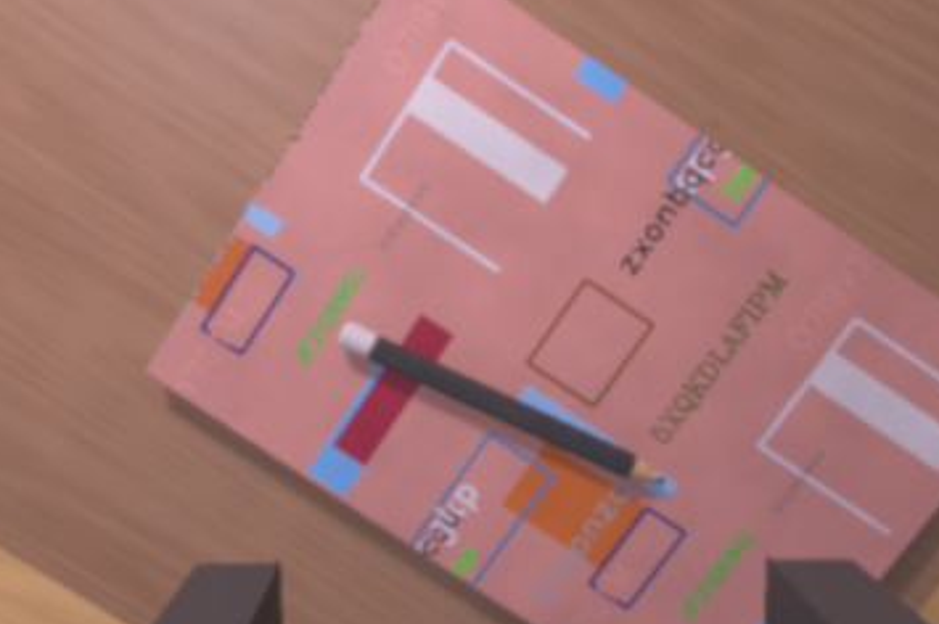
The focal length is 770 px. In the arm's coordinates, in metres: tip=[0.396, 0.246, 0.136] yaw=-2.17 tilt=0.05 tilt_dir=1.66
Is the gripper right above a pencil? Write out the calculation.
Pencil: at (495, 403)
Spot straight below the gripper: (499, 403)
Gap right in the picture ≈ 0.000 m
Gap up in the picture ≈ 0.000 m
Picture right, in the arm's axes = (cos(yaw), sin(yaw)) = (cos(-2.17), sin(-2.17)) = (-0.564, -0.826)
Picture up, in the arm's axes = (-sin(yaw), cos(yaw)) = (0.826, -0.564)
Move = gap right * picture right + gap up * picture up = 0.000 * (-0.564, -0.826) + 0.000 * (0.826, -0.564) = (0.000, 0.000) m
Goal = tip + move = (0.396, 0.246) + (0.000, 0.000) = (0.396, 0.246) m
Distance to move = sqrt(0.000^2 + 0.000^2) = 0.000 m
Lined up (within 0.02 m)? 0.000 < 0.02, so yes
